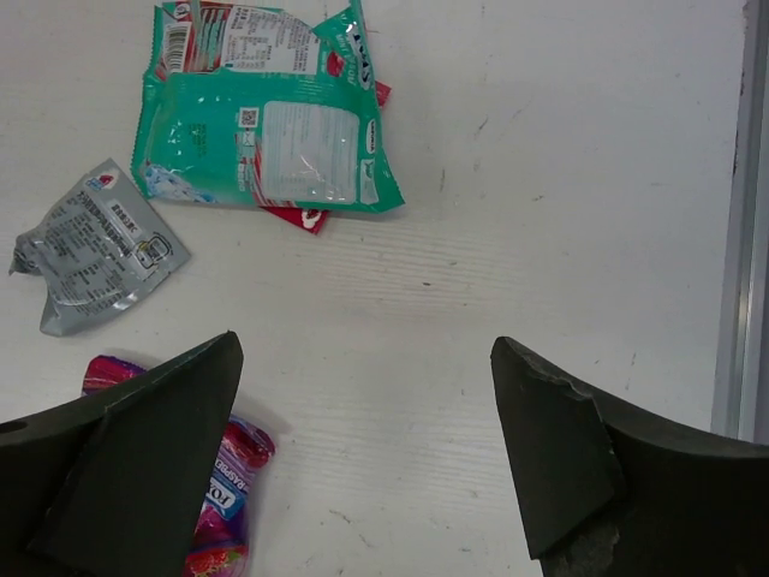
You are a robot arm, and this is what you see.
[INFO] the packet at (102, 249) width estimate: 80 mm.
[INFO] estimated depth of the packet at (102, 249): 312 mm.
